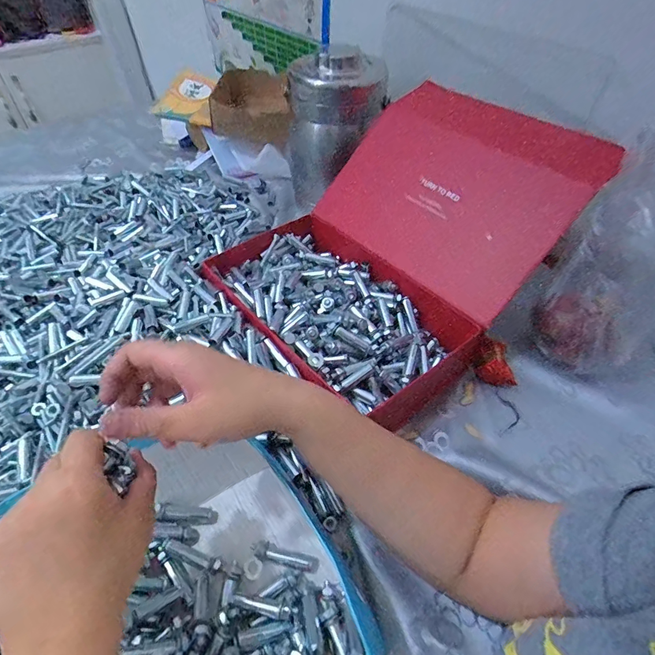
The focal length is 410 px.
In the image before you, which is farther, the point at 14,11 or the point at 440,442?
the point at 14,11

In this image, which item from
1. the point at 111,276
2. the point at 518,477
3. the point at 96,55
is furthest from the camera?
the point at 96,55

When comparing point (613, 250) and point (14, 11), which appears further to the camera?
point (14, 11)

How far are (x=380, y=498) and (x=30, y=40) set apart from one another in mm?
1780

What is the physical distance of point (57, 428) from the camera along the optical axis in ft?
1.261

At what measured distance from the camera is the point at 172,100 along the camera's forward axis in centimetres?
85.0

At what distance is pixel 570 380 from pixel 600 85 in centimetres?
33.7

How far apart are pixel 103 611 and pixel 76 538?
0.129 feet

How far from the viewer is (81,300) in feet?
1.619

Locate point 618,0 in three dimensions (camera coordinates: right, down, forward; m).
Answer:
(0.236, -0.265, 0.332)

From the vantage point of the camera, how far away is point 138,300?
46.1 centimetres

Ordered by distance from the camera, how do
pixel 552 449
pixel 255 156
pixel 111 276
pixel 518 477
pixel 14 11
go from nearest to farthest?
1. pixel 518 477
2. pixel 552 449
3. pixel 111 276
4. pixel 255 156
5. pixel 14 11

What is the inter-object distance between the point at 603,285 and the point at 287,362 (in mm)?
366

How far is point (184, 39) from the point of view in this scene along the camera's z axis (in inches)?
55.09

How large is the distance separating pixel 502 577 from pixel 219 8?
3.999 feet

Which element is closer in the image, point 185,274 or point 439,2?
point 185,274

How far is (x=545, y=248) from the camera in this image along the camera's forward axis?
0.471m

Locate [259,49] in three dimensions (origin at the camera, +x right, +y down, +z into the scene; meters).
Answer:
(-0.159, -0.650, 0.959)

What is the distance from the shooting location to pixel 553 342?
0.492m

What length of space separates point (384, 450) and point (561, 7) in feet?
1.610

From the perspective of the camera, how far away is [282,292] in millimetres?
503

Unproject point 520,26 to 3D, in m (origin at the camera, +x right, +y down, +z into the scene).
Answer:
(0.247, -0.385, 0.525)

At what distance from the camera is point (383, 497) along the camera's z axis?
0.288 meters
